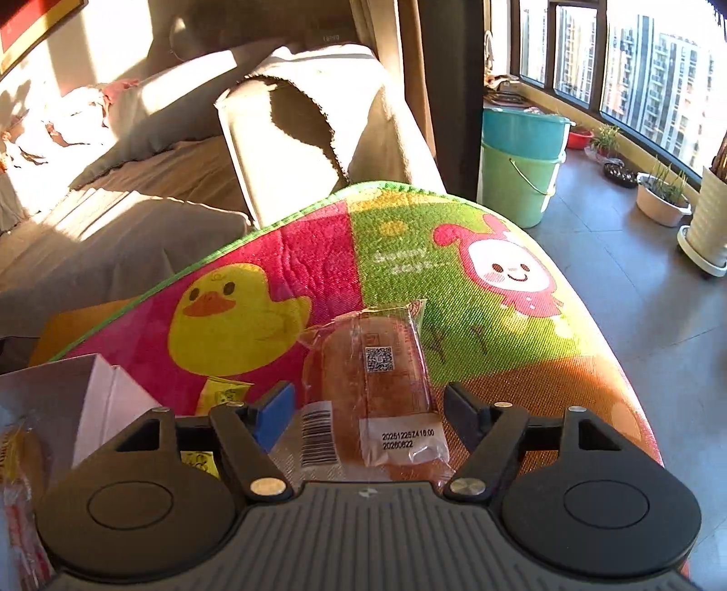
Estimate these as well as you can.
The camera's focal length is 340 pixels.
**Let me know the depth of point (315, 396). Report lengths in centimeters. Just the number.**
16.1

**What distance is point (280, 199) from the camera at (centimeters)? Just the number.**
50.0

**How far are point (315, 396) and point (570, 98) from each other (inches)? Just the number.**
123.3

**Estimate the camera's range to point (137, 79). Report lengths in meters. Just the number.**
0.795

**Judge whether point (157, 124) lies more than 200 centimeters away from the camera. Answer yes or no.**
No.

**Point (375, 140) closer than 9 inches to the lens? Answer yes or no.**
No.

